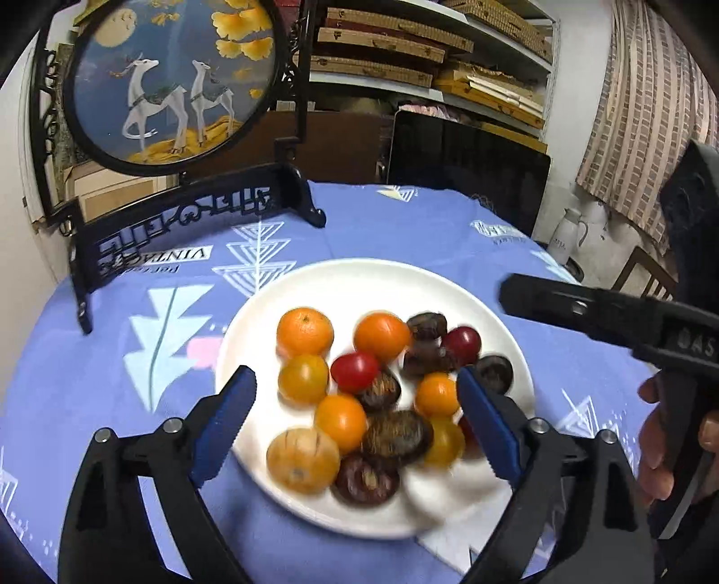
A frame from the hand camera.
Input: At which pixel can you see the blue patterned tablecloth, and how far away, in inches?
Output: column 405, row 225, 18 inches
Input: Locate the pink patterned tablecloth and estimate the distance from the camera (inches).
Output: I can't answer that: there isn't a pink patterned tablecloth in the photo.
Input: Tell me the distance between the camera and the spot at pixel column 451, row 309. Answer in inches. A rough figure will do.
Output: Approximately 11 inches.
